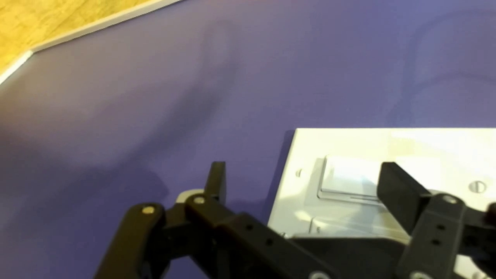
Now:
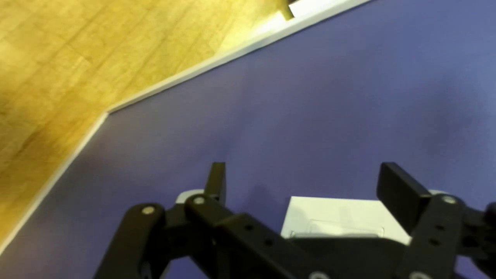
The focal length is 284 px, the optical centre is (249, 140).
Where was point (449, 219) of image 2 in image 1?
on the gripper
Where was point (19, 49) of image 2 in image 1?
out of view
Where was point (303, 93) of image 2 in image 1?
[301, 23]
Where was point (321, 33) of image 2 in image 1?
out of view
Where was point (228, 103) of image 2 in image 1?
[197, 37]
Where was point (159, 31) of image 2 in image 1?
out of view
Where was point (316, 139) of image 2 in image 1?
[323, 70]
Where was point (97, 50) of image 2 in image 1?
out of view
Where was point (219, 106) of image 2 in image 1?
[186, 40]
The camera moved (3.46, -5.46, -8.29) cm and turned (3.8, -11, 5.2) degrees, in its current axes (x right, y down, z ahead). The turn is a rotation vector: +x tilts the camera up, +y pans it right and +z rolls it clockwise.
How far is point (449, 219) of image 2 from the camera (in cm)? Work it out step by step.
Match in image 1: it moves with the camera, so can't triangulate
Depth by eye: about 9.7 cm
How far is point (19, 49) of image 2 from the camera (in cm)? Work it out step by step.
Match in image 1: out of view, so can't triangulate
Depth by eye: about 102.2 cm
